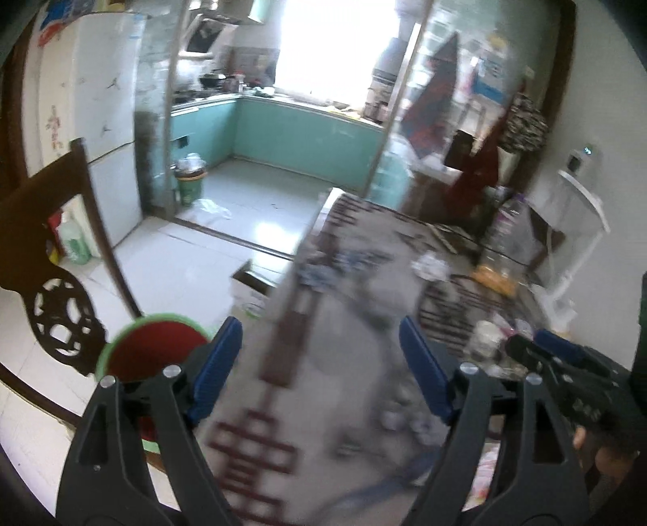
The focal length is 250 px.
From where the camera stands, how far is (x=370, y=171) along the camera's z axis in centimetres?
116.7

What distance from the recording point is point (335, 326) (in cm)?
37.2

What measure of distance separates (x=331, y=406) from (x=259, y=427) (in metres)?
0.10

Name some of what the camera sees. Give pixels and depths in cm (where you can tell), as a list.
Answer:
- patterned tablecloth (283, 405): 25.9 cm
- green pail (190, 182): 163.5 cm
- white fridge (105, 109)
- dark wooden chair (27, 246)
- clear bottle (509, 231)
- crumpled white paper (431, 265): 49.8 cm

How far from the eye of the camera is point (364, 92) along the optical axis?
240.7 cm

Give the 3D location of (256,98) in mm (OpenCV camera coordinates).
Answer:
(-699, -1666, 2229)

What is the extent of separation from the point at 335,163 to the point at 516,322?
2.44 meters

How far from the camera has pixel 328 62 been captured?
89.25 inches

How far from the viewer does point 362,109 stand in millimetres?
2489

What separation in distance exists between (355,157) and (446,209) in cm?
158.3

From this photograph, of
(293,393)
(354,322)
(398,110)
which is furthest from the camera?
(398,110)

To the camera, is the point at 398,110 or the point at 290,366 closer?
the point at 290,366

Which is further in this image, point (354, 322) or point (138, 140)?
point (138, 140)

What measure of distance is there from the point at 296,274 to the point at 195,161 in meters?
1.71

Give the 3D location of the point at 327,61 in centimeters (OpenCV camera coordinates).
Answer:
(6.4, -223.6, 225.4)

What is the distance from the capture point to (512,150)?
0.77m

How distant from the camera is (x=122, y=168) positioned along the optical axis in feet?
3.61

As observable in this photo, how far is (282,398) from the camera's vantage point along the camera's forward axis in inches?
10.47
